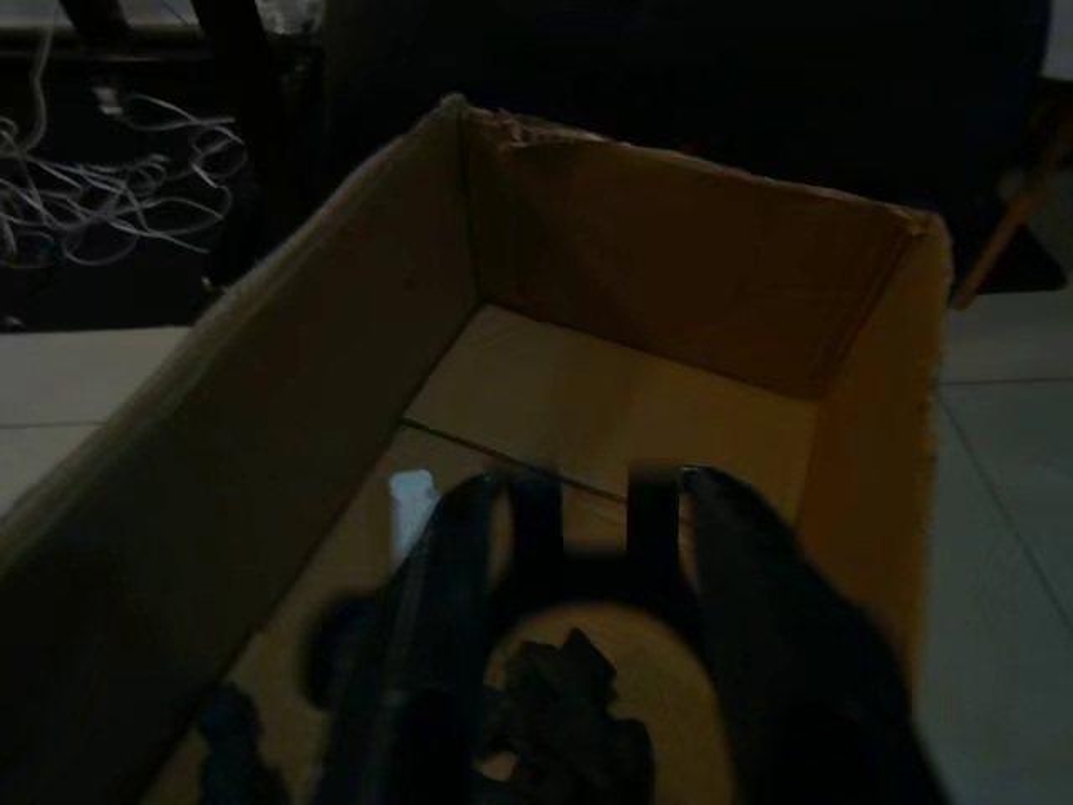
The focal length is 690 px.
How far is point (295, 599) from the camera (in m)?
0.396
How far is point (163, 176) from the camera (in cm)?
126.4
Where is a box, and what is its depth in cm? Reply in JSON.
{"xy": [515, 292], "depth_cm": 52.2}
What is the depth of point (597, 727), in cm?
29.6
